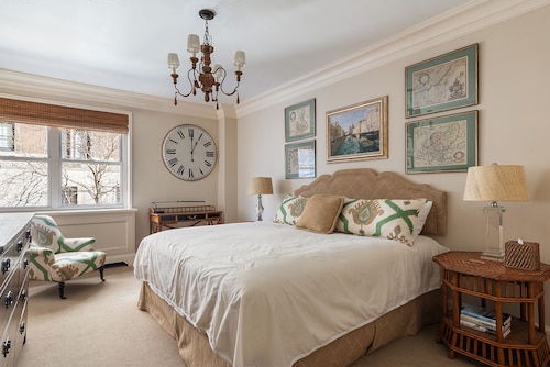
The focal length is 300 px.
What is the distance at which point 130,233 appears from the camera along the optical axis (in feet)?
14.8

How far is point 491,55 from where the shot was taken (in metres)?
2.38

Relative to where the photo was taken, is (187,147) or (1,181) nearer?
(1,181)

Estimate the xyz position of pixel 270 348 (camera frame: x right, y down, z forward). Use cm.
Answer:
(-2, 77, 140)

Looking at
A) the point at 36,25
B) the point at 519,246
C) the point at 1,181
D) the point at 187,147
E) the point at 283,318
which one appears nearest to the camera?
the point at 283,318

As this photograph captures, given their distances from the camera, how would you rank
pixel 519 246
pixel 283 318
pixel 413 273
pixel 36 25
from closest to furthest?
pixel 283 318 → pixel 519 246 → pixel 413 273 → pixel 36 25

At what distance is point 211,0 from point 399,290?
2.57m

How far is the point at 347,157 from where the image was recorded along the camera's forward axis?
11.4ft

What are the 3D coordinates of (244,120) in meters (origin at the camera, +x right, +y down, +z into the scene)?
(-0.51, -1.08, 5.18)

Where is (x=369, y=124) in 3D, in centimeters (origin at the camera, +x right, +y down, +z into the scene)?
(102, -64, 325)

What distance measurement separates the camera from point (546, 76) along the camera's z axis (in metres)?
2.11

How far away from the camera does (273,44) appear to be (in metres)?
3.05

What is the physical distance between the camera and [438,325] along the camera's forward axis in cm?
247

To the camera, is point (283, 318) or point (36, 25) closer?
point (283, 318)

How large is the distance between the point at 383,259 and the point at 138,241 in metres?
3.86

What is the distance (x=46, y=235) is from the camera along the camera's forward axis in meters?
3.46

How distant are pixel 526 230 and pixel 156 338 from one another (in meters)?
2.89

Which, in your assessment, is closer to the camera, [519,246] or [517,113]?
[519,246]

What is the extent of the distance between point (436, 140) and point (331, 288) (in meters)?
1.79

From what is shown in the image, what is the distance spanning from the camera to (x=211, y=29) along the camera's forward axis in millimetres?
2742

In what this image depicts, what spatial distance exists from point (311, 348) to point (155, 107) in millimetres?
4340

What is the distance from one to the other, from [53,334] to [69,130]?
2.97 m

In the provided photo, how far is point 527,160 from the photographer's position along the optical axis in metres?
2.17
